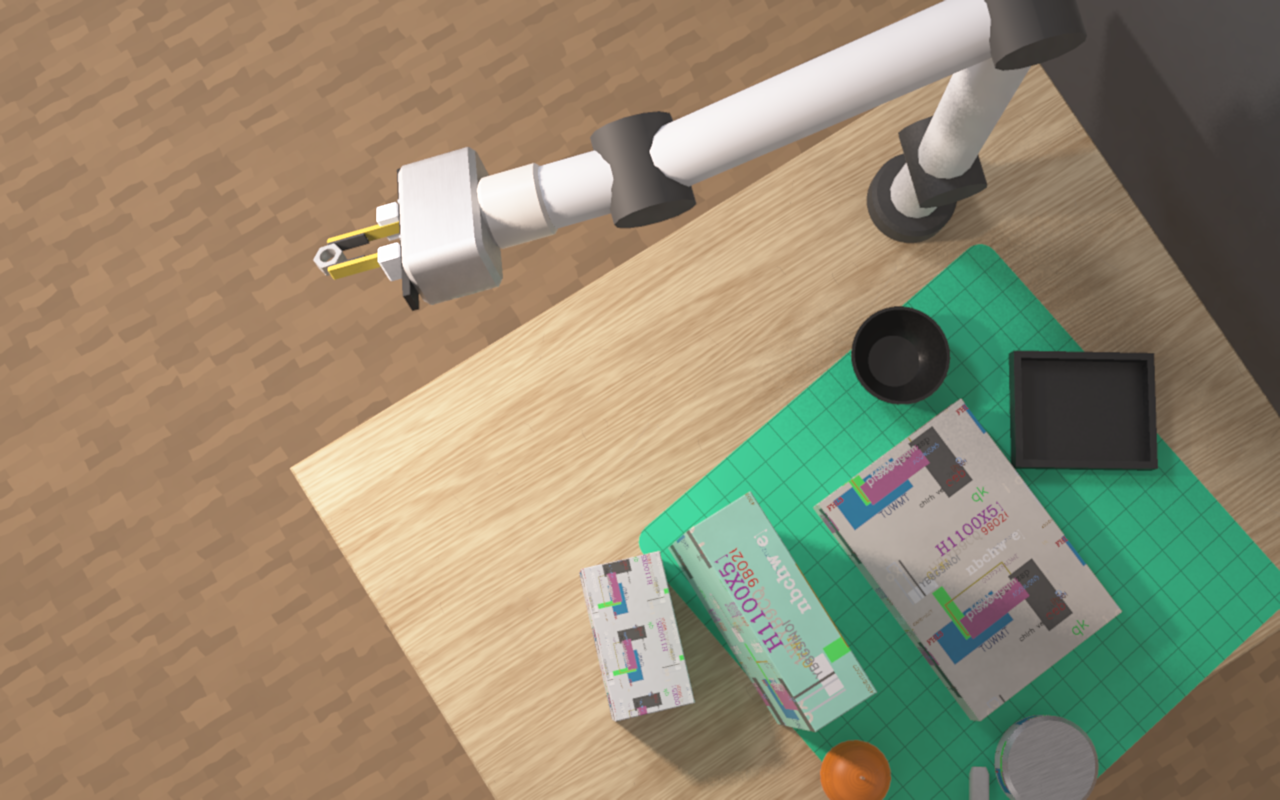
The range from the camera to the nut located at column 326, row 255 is 1.3 metres.
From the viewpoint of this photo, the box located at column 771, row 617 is 1.4 metres away.
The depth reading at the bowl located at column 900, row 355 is 1.7 metres.
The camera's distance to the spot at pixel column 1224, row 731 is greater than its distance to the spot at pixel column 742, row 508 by 1.0 metres.
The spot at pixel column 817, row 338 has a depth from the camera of 1.7 metres.
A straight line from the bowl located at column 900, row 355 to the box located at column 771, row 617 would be 0.4 metres long.
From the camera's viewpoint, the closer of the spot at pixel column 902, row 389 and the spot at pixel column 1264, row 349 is the spot at pixel column 902, row 389.
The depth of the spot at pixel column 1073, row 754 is 1.6 metres.
